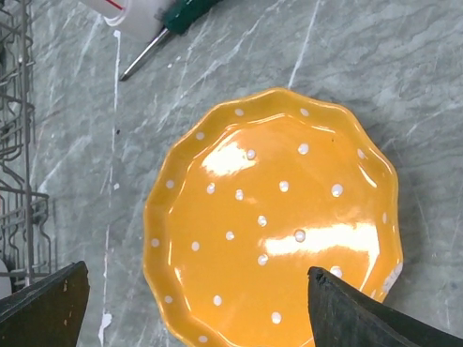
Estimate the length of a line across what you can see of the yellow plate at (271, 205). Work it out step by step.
Physical span ≈ 19.1 cm
Opposite edges: (168, 329), (367, 136)
Span in the image = √((367 - 168)² + (329 - 136)²) = 277 px
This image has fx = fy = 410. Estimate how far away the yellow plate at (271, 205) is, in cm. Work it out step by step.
Distance from the camera = focal length · physical span / span in the image = 410 · 19.1 / 277 = 28.3 cm
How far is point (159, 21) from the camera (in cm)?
35.8
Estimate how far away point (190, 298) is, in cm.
31.8
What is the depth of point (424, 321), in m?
0.23
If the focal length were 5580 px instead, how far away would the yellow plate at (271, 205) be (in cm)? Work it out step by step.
Distance from the camera = focal length · physical span / span in the image = 5580 · 19.1 / 277 = 384.8 cm
